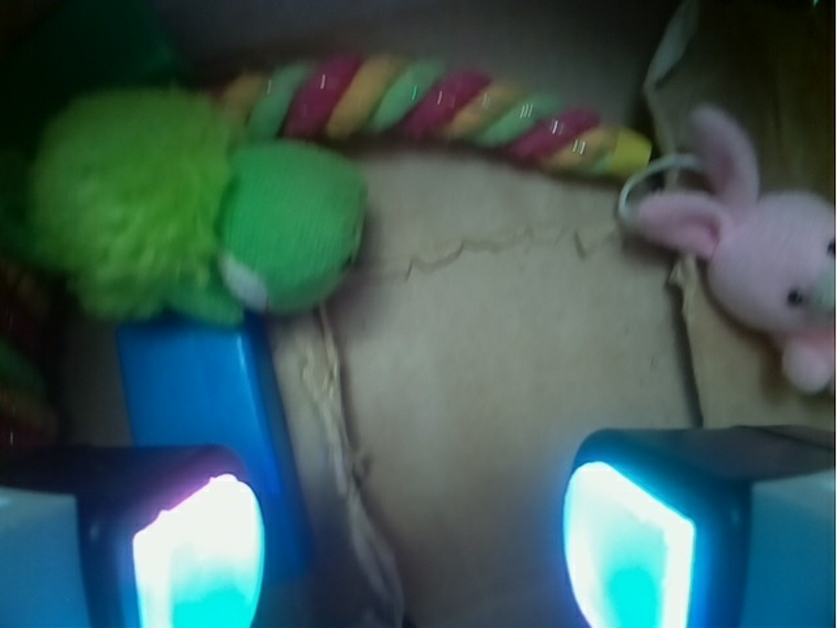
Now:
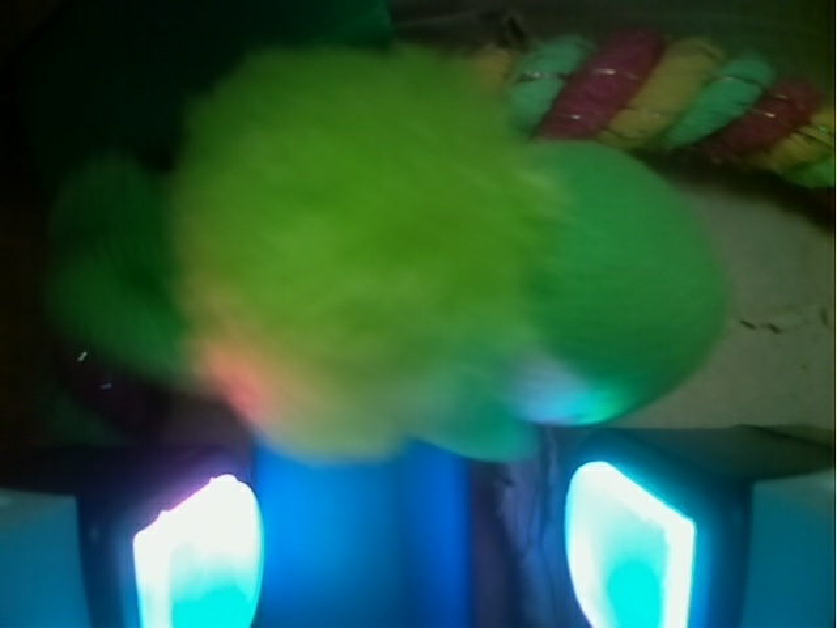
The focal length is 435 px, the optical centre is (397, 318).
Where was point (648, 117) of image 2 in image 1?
[352, 109]
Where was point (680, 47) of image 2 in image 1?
[370, 63]
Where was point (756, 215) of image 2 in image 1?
[471, 171]
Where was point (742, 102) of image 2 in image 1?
[416, 94]
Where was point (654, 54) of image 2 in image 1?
[352, 70]
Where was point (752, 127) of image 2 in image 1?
[428, 109]
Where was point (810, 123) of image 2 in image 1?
[473, 101]
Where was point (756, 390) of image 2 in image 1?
[481, 290]
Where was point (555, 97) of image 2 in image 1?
[290, 101]
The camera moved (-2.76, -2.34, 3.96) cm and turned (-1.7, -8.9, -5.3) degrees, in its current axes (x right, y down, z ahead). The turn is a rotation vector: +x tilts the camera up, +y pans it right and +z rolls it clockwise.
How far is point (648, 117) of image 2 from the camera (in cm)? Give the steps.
Match in image 1: (352, 109)
Lens distortion: too large to triangulate
Depth ≈ 6.2 cm
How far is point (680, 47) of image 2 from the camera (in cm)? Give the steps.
Match in image 1: (370, 63)
Lens distortion: too large to triangulate
Depth ≈ 6.0 cm
